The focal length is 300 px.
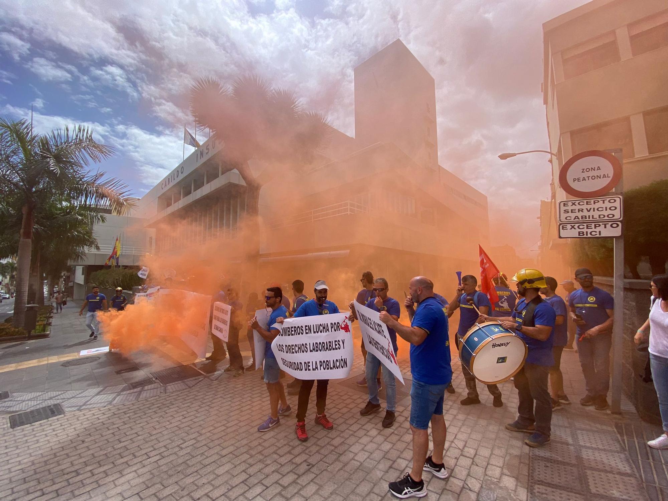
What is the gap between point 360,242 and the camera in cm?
1169

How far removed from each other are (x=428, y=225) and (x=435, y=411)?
614 inches

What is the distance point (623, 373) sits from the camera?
12.5 ft

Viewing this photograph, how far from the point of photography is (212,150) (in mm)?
18516

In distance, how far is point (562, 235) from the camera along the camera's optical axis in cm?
353

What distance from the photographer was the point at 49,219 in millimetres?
11602

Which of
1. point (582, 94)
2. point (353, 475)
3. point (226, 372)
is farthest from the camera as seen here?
point (582, 94)

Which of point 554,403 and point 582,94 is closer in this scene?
point 554,403

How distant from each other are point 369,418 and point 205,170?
815 inches

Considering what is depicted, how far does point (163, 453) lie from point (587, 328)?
4.62 metres

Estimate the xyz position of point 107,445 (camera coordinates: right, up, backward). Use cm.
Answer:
(-218, -188, -289)

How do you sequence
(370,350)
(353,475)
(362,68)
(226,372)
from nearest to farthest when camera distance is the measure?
(353,475), (370,350), (226,372), (362,68)

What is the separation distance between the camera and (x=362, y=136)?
54.3ft

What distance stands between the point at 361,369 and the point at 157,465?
3103mm

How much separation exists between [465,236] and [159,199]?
27.7 meters

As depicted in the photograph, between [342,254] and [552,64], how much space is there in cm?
1009

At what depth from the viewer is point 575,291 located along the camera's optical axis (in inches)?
151

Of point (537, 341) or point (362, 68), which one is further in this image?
point (362, 68)

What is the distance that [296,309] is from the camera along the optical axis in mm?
4145

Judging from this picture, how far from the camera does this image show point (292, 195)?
46.9 feet

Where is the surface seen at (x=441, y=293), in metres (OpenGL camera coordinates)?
(6.04, -2.39, -16.92)

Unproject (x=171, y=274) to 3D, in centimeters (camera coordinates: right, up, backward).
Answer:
(-488, -73, -905)

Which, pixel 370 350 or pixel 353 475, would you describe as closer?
pixel 353 475
